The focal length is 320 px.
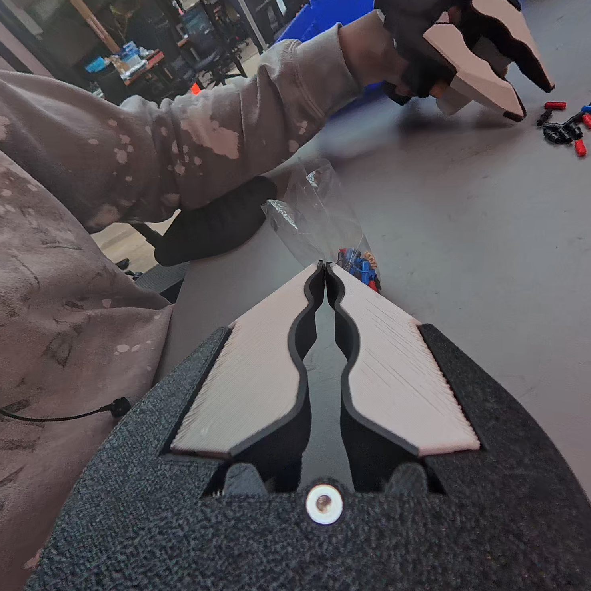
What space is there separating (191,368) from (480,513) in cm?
6.8

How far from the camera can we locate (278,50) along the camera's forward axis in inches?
13.56

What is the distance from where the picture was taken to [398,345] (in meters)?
0.087

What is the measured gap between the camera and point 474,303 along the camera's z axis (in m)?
0.179

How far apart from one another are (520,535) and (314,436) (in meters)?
0.142

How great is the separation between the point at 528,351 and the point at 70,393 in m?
0.291

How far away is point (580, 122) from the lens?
0.219m

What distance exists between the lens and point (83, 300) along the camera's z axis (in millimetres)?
285

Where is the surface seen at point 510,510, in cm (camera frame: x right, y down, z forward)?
(3.7, 3.7, 5.1)

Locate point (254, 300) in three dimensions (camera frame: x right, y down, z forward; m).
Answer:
(-0.034, 0.006, 0.292)

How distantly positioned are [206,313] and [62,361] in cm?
11.1

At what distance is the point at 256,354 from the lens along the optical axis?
3.45 inches

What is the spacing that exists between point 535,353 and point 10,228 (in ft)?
1.152

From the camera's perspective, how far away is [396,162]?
31.4 cm

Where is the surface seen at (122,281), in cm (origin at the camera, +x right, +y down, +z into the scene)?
(-16.1, -1.2, 32.6)

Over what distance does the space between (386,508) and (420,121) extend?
385mm

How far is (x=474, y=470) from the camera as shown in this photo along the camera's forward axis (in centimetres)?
5.7

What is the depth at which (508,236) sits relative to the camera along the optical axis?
194 millimetres
